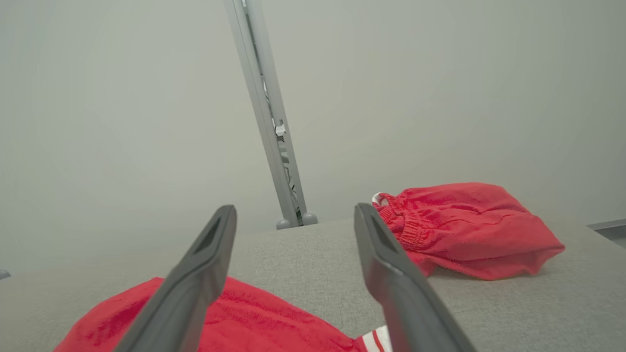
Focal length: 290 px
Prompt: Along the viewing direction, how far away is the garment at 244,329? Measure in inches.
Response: Approximately 10.5 in.

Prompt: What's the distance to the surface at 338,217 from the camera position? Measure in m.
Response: Approximately 0.800 m.

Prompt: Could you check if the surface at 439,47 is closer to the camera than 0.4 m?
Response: No.

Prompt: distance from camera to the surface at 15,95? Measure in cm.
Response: Approximately 65.7 cm.

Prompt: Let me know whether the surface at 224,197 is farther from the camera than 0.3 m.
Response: Yes.

